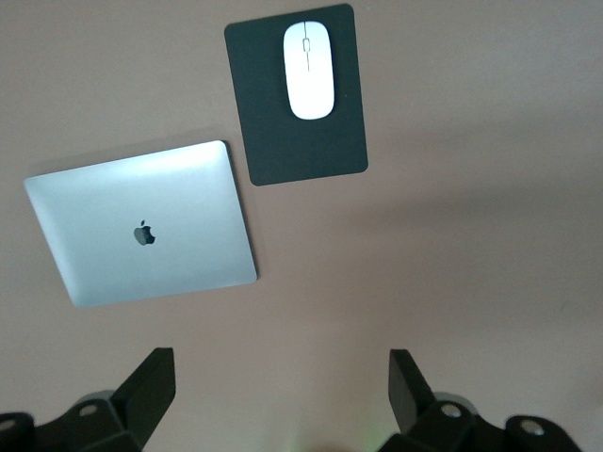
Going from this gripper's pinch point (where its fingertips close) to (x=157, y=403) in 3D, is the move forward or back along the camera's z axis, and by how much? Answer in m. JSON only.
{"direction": "back", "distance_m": 0.029}

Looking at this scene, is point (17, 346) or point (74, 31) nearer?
point (74, 31)

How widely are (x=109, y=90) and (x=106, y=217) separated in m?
0.177

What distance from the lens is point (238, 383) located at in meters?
0.618

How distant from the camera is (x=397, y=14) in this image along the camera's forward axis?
0.443 metres

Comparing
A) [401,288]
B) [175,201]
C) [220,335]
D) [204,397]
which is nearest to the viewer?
[175,201]

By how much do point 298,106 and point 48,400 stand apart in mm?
672

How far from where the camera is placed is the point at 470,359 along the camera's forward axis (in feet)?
1.911

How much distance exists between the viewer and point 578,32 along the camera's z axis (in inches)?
17.31

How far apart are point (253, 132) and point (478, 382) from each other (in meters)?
0.531

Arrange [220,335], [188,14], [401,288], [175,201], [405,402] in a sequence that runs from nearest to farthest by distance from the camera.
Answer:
1. [405,402]
2. [188,14]
3. [175,201]
4. [401,288]
5. [220,335]

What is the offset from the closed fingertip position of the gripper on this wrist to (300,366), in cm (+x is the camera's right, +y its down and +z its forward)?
(0.3, 16.4, 43.8)

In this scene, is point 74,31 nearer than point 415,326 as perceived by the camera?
Yes

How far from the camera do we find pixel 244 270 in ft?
1.791

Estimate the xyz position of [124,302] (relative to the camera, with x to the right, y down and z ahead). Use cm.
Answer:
(-28.7, 11.6, 58.1)

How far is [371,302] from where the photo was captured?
1.840 ft

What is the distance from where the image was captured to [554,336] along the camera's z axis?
56.3cm

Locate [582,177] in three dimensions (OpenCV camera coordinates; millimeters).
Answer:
(377, -71, 490)

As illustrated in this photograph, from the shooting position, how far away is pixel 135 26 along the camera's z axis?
1.509ft

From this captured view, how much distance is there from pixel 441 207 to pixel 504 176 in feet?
0.302

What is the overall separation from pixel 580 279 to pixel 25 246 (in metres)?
0.840

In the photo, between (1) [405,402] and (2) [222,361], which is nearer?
(1) [405,402]

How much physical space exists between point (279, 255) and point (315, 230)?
0.218ft

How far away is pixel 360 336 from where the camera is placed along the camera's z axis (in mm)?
580

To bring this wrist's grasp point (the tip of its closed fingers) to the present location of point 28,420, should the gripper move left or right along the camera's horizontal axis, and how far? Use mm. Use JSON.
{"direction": "left", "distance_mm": 64}

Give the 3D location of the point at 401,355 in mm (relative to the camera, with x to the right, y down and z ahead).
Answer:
(38, 49, 143)

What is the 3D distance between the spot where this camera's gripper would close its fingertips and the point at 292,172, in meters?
0.370
